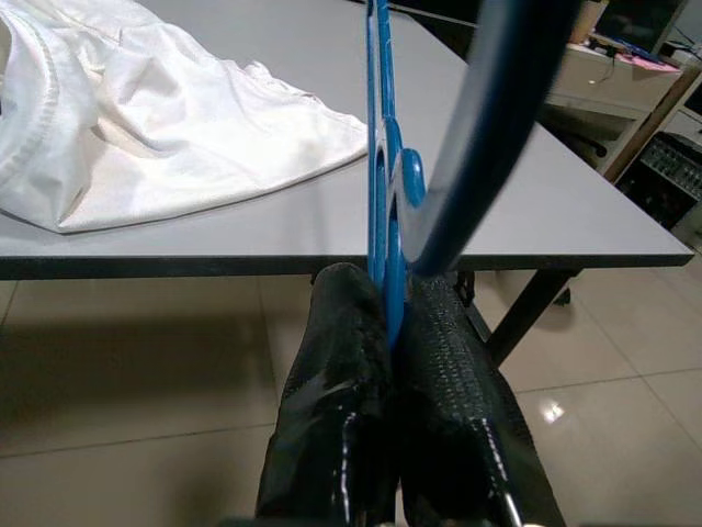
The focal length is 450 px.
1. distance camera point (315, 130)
35.6 centimetres.
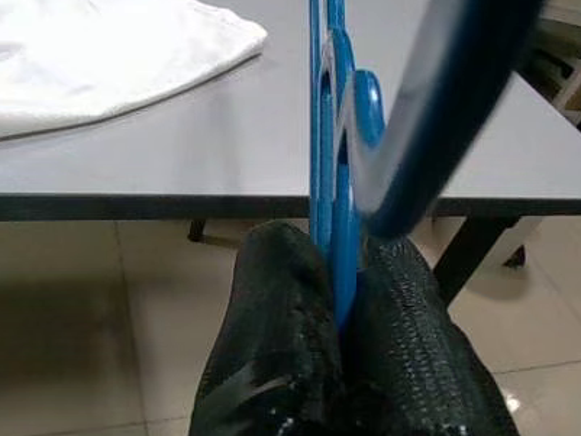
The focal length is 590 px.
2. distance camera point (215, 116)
34.0 centimetres.
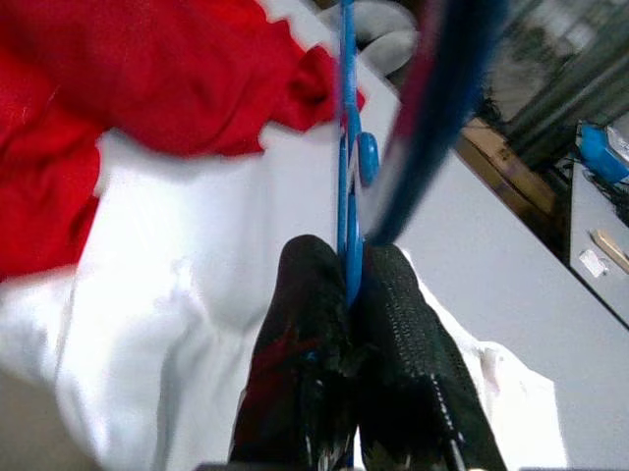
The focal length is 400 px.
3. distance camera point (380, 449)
6.2 centimetres.
